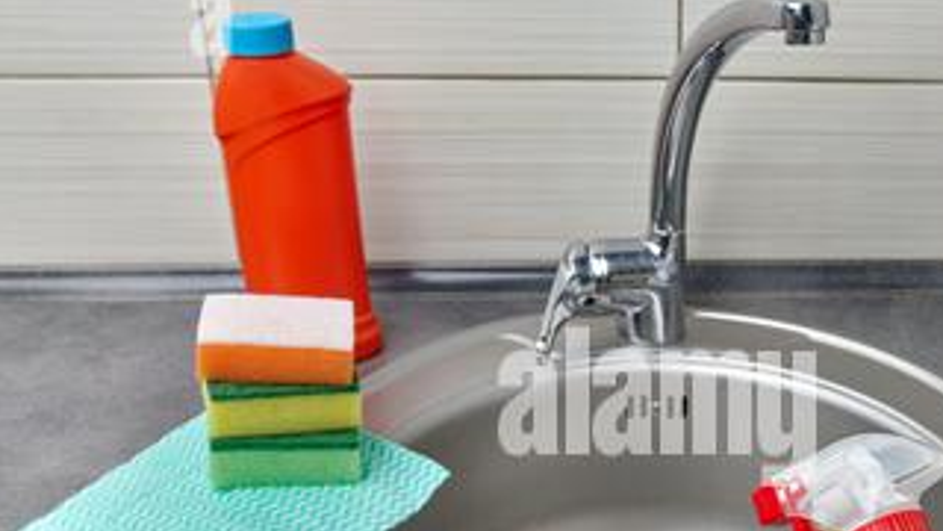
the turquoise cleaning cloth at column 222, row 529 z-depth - 109 centimetres
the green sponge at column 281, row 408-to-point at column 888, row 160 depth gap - 27 centimetres
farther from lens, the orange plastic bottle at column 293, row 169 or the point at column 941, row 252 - the point at column 941, row 252
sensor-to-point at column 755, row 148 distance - 135 centimetres
